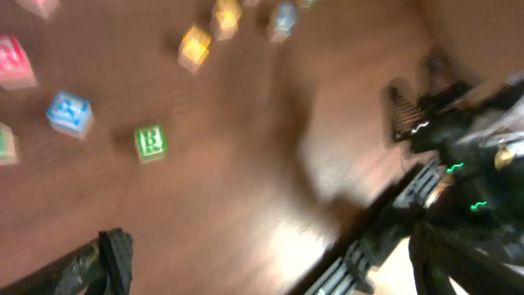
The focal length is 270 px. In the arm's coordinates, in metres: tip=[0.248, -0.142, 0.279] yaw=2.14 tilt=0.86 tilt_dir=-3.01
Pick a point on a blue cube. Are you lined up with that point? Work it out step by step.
Blue cube: pixel (70, 115)
Spot straight below the gripper: (162, 232)
Error right in the image ≈ -0.119 m
Error up in the image ≈ 0.126 m
Image right, in the arm's axes = (cos(yaw), sin(yaw)) = (cos(2.14), sin(2.14)) = (-0.539, 0.842)
Image up, in the arm's axes = (-sin(yaw), cos(yaw)) = (-0.842, -0.539)
Move = error right * image right + error up * image up = -0.119 * (-0.539, 0.842) + 0.126 * (-0.842, -0.539) = (-0.042, -0.168) m
Target = tip + move = (0.248, -0.142) + (-0.042, -0.168) = (0.206, -0.310) m
Length of the move = sqrt((-0.042)^2 + (-0.168)^2) = 0.173 m
Lined up (within 0.02 m)? 0.173 >= 0.02, so no
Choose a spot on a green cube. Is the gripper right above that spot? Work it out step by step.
Green cube: pixel (150, 138)
Spot straight below the gripper: (162, 232)
Error right in the image ≈ -0.033 m
Error up in the image ≈ 0.110 m
Image right, in the arm's axes = (cos(yaw), sin(yaw)) = (cos(2.14), sin(2.14)) = (-0.539, 0.842)
Image up, in the arm's axes = (-sin(yaw), cos(yaw)) = (-0.842, -0.539)
Move = error right * image right + error up * image up = -0.033 * (-0.539, 0.842) + 0.110 * (-0.842, -0.539) = (-0.075, -0.087) m
Target = tip + move = (0.248, -0.142) + (-0.075, -0.087) = (0.173, -0.229) m
Length of the move = sqrt((-0.075)^2 + (-0.087)^2) = 0.115 m
Lined up (within 0.02 m)? 0.115 >= 0.02, so no
